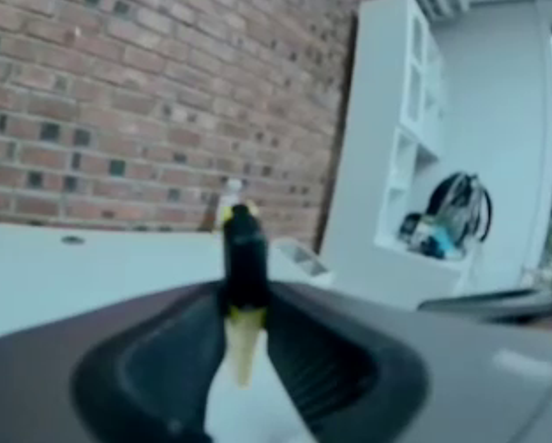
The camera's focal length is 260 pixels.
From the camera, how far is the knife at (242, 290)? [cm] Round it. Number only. 11
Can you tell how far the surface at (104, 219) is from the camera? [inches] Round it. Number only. 24
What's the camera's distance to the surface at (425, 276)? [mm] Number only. 973
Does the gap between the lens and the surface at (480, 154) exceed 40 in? Yes.
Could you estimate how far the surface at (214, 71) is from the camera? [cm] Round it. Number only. 69
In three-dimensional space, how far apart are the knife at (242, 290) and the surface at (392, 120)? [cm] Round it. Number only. 113
